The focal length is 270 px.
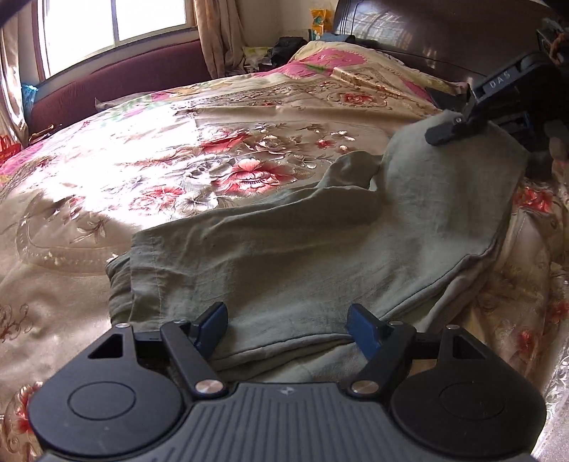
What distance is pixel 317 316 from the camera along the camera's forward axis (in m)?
0.146

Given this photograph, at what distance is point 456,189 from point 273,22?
2523 millimetres

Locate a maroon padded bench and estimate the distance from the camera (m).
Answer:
[117,81], 1.441 m

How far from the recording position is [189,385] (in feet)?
0.197

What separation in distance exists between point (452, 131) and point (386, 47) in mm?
1249

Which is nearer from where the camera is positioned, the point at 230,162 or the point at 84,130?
the point at 230,162

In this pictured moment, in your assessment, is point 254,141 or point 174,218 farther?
point 254,141

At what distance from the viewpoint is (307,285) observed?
161 mm

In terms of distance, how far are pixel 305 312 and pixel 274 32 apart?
8.447ft

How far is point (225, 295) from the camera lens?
15.3 centimetres

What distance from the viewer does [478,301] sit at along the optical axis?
18.2 centimetres

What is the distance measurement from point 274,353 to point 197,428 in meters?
0.089

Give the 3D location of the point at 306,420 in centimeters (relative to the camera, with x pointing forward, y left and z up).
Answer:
(4.8, -0.4, -3.7)

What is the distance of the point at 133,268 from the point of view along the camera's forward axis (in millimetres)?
161

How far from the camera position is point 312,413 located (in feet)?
0.166

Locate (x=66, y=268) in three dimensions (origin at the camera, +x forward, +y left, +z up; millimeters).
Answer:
(215, 241, -23)

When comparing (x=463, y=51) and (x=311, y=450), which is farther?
(x=463, y=51)

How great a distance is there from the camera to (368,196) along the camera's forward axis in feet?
0.657
